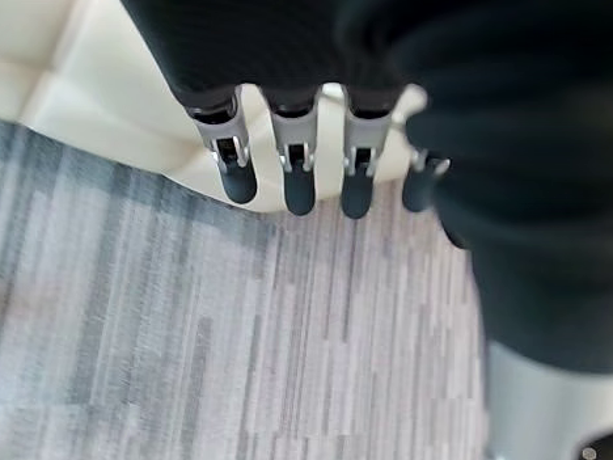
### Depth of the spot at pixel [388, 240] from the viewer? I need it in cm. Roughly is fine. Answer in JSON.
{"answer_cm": 110}

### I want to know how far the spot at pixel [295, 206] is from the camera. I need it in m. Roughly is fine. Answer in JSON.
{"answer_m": 0.20}

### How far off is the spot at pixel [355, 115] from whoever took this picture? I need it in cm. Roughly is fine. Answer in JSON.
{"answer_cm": 14}

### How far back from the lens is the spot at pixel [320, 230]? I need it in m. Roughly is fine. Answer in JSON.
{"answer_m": 0.94}

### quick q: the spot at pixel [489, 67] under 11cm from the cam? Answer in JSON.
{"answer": true}

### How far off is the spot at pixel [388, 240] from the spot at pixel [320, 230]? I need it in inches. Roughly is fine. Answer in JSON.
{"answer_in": 10}

